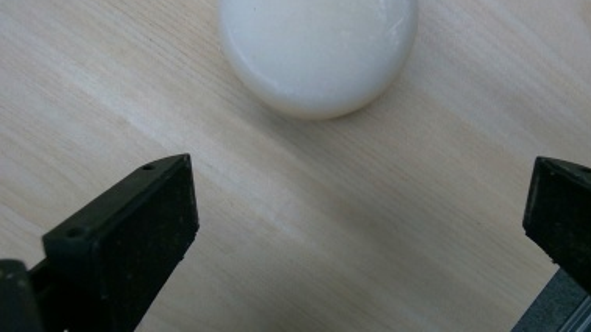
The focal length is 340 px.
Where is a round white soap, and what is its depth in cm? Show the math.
Location: (317, 17)
Edge pixels: (220, 38), (414, 38)
Size in pixels = 414 - 220 = 194 px
Actual size ≈ 6.1 cm
Distance = focal length * actual size / size in pixels = 340 * 6.1 / 194 = 10.7 cm
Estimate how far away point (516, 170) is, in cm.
14.2
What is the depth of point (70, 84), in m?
0.143
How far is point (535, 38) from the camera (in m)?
0.137
